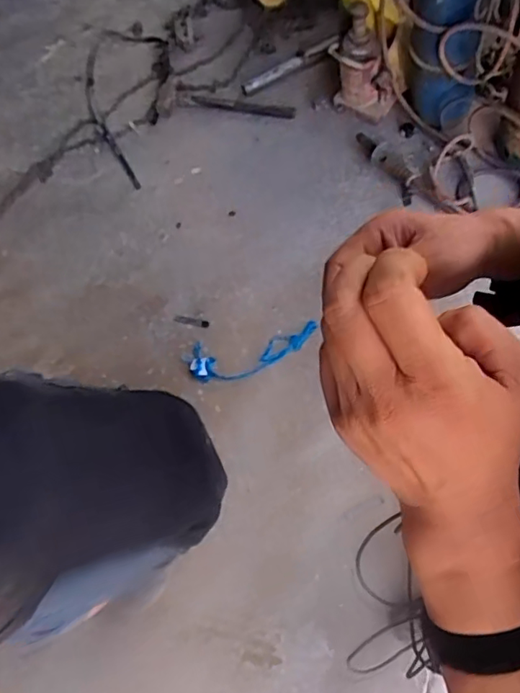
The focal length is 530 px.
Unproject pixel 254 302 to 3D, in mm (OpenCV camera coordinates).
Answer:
(4, -119, 1737)

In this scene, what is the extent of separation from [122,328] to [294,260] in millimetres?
570

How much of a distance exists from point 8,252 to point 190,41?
1.029 meters

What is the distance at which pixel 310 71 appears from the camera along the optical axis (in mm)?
2086

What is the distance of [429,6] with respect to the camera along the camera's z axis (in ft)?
5.475

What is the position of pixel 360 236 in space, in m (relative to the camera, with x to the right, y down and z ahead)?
(0.078, -0.077, 0.400)

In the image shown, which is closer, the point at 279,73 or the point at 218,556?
the point at 218,556

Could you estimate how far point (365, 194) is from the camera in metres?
1.795

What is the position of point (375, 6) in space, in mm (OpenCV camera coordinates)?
(383, -1022, 1786)

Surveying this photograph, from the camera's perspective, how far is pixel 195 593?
137.9cm

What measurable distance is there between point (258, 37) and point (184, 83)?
344 millimetres

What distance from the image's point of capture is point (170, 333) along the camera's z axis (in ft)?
5.721

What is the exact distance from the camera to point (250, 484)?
4.856 feet

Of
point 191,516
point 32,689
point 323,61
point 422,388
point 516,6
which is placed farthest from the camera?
point 323,61

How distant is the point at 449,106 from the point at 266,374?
1.087 m

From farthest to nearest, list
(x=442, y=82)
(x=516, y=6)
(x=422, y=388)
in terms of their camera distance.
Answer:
(x=442, y=82)
(x=516, y=6)
(x=422, y=388)

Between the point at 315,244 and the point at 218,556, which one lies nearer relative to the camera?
the point at 218,556

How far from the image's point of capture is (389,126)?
1959mm

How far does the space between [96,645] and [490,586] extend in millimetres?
1411

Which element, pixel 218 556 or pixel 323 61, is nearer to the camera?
pixel 218 556

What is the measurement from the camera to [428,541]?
0.243 m

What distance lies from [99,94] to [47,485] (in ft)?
5.121

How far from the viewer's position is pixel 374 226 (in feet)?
1.305
